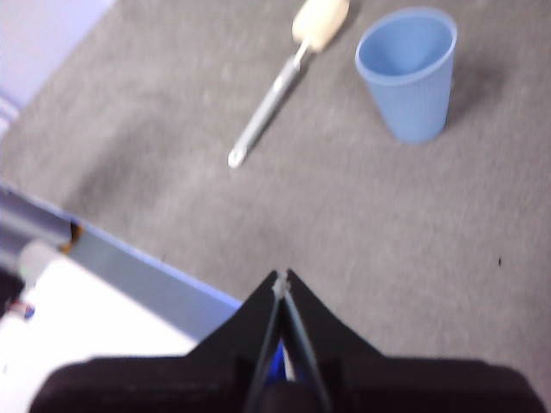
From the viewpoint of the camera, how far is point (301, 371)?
9.3 centimetres

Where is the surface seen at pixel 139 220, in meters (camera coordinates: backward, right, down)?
(-0.513, -0.178, 0.018)

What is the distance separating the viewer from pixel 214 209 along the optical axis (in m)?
0.47

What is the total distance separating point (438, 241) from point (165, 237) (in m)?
0.31

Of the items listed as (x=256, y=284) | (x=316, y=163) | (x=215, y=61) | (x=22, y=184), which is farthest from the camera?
(x=22, y=184)

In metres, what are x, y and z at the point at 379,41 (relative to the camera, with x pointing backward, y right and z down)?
(-0.360, 0.096, -0.152)

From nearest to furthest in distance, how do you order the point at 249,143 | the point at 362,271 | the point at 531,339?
the point at 531,339
the point at 362,271
the point at 249,143

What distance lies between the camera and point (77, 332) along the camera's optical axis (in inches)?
18.49

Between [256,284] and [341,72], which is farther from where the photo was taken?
[341,72]

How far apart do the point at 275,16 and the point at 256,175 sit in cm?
28.9

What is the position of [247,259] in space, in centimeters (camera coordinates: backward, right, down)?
(-41.9, -3.0, 5.7)

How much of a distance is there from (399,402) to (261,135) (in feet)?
1.51

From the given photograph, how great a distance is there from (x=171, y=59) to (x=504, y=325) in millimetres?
611

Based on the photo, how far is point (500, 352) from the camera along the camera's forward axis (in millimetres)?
292

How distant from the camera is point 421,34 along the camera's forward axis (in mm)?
353

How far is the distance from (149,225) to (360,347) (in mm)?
454

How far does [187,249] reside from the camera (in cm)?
45.8

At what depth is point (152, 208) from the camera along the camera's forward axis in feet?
1.68

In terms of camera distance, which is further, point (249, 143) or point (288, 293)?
point (249, 143)

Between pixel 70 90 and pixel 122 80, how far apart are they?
0.448 ft

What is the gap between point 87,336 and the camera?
0.46m

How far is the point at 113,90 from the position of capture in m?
0.69

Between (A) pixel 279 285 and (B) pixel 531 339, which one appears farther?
(B) pixel 531 339
